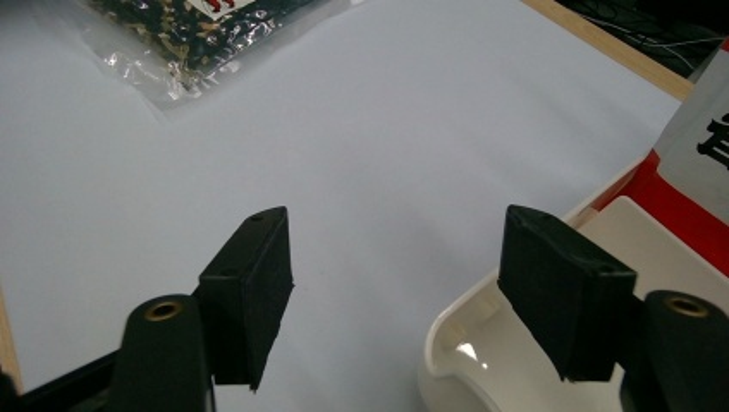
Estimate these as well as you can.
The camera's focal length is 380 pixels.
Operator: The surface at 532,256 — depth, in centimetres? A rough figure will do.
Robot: 9 centimetres.
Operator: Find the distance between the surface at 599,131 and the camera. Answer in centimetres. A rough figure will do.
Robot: 30 centimetres.
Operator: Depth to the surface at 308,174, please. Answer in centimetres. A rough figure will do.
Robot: 26 centimetres.
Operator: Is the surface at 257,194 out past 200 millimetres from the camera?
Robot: Yes.
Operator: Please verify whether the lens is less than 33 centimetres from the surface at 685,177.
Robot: Yes.
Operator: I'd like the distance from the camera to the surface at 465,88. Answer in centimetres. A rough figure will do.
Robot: 32 centimetres.
